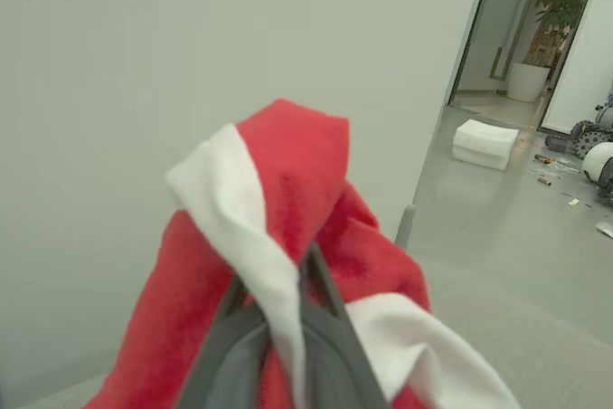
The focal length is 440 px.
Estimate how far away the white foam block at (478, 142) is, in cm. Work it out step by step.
Physical size ≈ 30.2 cm
Edge pixels: (453, 137), (511, 150)
Size in the image = sqrt((511 - 453)^2 + (150 - 137)^2) = 59 px
Distance from the camera = focal length * physical size / size in the image = 440 * 30.2 / 59 = 225.2 cm
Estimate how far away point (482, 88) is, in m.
4.377
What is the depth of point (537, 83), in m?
3.981
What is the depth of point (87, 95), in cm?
48.1
